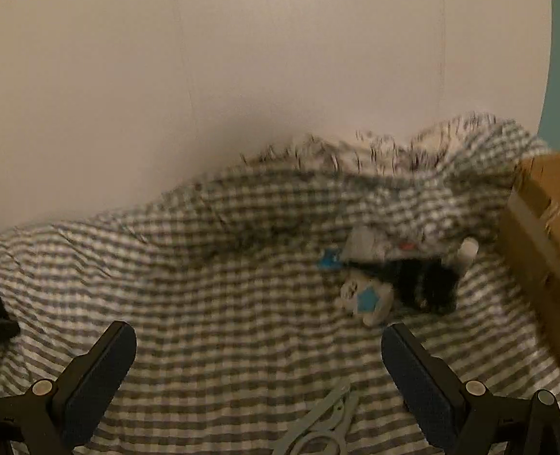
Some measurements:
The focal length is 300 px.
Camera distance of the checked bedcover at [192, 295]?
About 31.7cm
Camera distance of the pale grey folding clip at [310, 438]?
About 18.9cm
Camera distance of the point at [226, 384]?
About 23.6cm
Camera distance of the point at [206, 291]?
About 32.0cm
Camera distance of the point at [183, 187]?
About 35.4cm
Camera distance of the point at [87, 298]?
About 27.0cm
